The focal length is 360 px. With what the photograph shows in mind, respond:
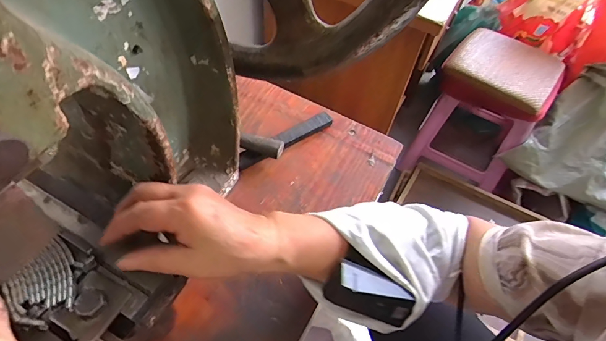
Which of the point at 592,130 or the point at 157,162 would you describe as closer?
the point at 157,162

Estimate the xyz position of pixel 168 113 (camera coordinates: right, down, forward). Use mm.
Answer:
(-134, -57, 364)

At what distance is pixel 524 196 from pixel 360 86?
0.716 m

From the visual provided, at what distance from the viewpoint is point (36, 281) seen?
25.3 cm

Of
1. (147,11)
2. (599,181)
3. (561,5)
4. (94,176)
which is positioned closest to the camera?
(147,11)

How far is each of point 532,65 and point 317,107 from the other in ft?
3.016

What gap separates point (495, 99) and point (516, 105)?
0.060 metres

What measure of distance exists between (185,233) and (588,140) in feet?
4.291

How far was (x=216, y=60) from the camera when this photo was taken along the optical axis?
1.103 ft

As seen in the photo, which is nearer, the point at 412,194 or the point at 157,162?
the point at 157,162

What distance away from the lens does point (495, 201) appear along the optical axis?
112.4 centimetres

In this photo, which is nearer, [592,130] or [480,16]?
[592,130]

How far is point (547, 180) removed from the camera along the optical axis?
1.105m

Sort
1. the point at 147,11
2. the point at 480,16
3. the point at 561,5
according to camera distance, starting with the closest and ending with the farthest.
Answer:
1. the point at 147,11
2. the point at 561,5
3. the point at 480,16

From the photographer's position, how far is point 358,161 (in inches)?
19.15

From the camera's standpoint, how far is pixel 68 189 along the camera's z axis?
0.338 m

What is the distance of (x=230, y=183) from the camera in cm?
43.4

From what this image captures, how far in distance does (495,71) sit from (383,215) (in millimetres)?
963

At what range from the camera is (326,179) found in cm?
46.0

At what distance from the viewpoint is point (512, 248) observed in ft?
0.973

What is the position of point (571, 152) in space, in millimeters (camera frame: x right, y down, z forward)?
(830, -56, 1127)

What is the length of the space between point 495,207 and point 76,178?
1122 millimetres

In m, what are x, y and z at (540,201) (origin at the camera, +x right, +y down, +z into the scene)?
(0.776, 0.100, 1.193)
